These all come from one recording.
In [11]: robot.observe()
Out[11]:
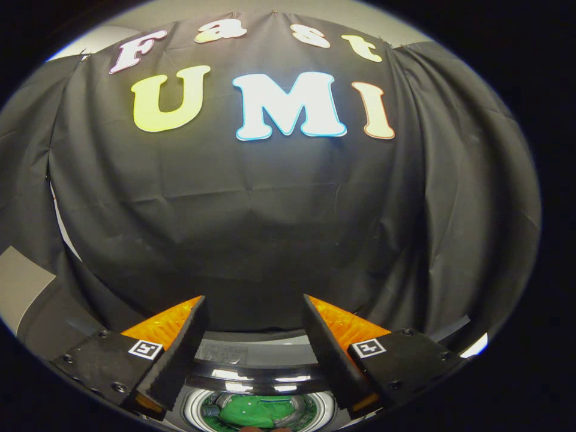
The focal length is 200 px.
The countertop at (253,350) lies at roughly 25.3 centimeters from the camera.
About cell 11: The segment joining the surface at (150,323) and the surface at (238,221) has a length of 57.1 centimeters.
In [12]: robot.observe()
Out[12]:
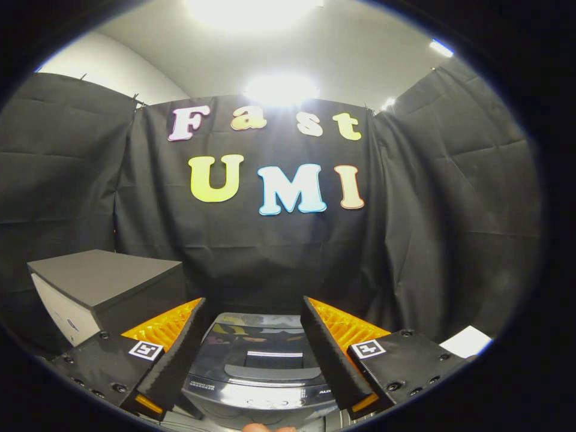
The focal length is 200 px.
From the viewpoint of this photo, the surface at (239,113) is 113.9 centimeters away.
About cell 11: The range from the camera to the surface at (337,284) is 80.5 centimeters.
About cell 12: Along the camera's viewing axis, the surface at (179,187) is 98.0 centimeters out.
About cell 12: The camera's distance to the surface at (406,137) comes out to 97.5 centimeters.
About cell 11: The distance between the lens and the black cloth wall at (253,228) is 65.5 centimeters.
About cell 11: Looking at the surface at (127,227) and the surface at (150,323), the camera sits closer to the surface at (150,323).
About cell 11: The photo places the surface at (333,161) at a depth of 63.3 centimeters.
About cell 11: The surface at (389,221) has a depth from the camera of 76.3 centimeters.
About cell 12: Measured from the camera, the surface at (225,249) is 96.5 centimeters away.
